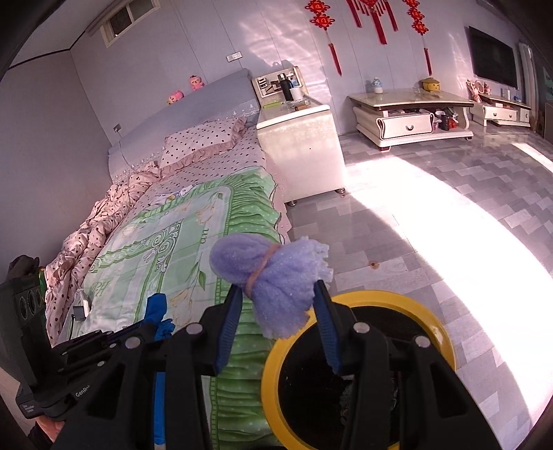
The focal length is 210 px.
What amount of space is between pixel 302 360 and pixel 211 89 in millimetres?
2242

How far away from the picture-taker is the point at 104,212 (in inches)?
58.09

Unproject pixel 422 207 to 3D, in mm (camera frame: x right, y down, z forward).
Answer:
(888, -173, 1060)

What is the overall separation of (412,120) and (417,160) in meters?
0.399

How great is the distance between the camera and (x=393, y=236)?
1.003 meters

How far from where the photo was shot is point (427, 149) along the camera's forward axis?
4.874 ft

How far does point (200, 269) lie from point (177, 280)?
3.36 inches

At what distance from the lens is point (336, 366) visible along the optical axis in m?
0.067

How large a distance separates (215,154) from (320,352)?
5.165ft

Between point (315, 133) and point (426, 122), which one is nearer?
point (315, 133)

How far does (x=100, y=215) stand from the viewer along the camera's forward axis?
146.0 cm

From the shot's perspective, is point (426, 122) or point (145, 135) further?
point (145, 135)

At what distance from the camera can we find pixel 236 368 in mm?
309

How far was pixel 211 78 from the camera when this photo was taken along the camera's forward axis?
1725 mm

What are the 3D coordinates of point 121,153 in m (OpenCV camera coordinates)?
(-1.872, -0.996, 1.920)

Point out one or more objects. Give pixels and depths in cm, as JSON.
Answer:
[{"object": "yellow-rimmed bin", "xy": [439, 332], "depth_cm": 20.7}, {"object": "bed", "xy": [166, 249], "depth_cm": 66.6}, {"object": "white nightstand", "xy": [301, 152], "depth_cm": 119.2}, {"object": "low TV cabinet", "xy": [411, 118], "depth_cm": 138.9}, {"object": "glove", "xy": [157, 313], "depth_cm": 17.6}]

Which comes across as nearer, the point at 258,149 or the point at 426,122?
the point at 258,149

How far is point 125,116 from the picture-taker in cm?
185.0
